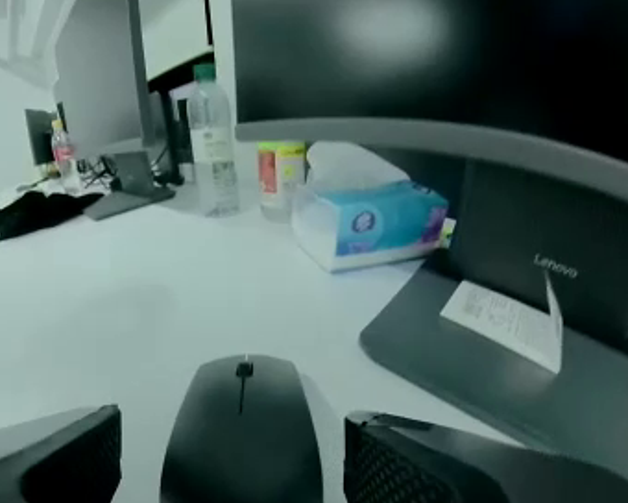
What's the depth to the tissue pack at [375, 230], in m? About 0.251 m
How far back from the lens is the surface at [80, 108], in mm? About 430 mm
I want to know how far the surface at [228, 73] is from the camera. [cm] About 80.7 cm
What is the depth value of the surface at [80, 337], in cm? About 15.4 cm
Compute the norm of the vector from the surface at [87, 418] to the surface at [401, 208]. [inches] About 10.4 in
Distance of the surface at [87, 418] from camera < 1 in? Nope
